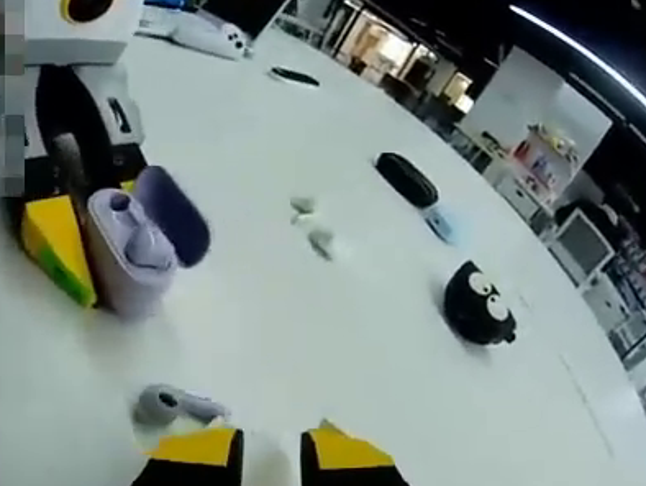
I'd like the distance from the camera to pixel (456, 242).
38.1 centimeters
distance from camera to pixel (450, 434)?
17.3 centimeters
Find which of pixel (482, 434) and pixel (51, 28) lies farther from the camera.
pixel (482, 434)
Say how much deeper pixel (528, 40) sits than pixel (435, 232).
310.0 centimeters
